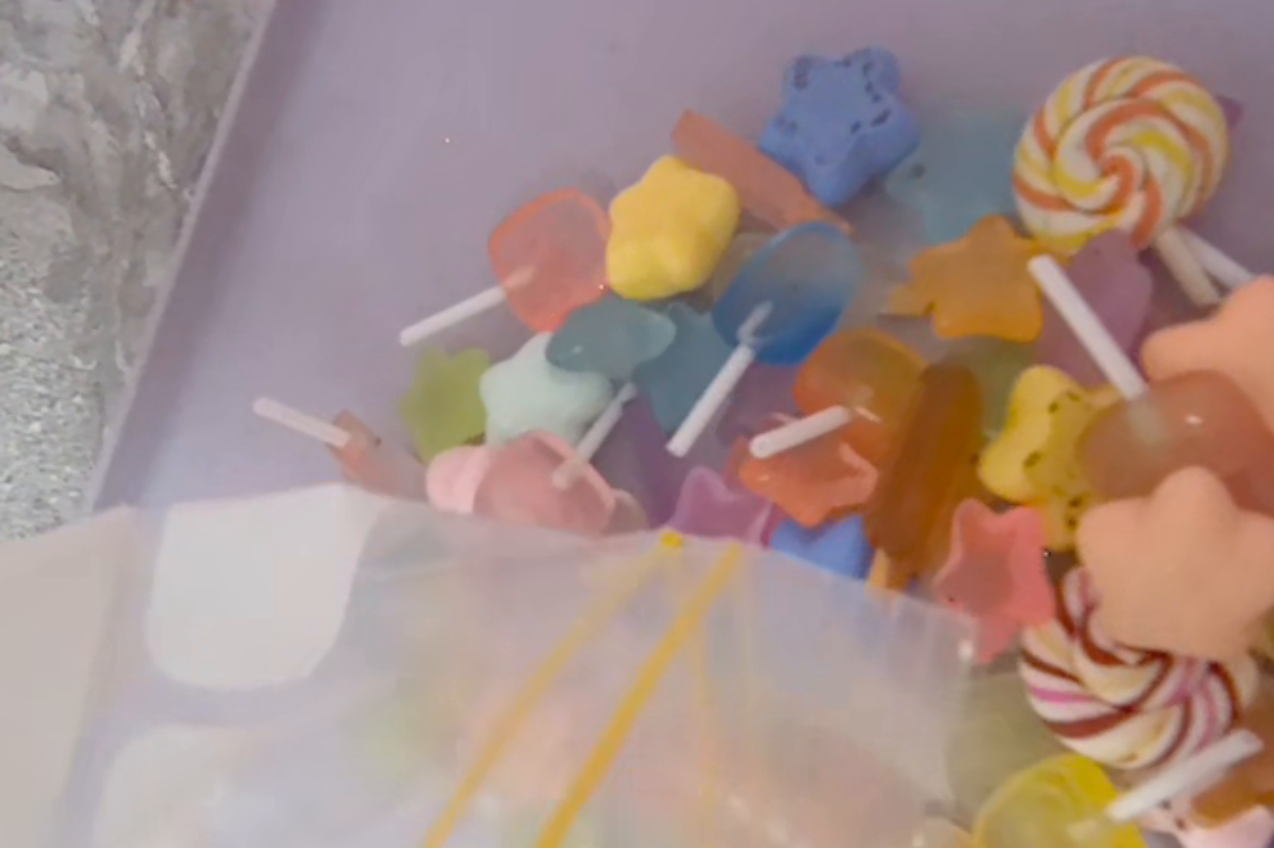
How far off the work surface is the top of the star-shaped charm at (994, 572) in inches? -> Its top is 0.8 inches up.
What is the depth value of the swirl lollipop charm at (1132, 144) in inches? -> 6.9 inches, roughly.
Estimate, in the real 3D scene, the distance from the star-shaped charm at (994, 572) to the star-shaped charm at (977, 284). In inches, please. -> Roughly 1.6 inches in a straight line.
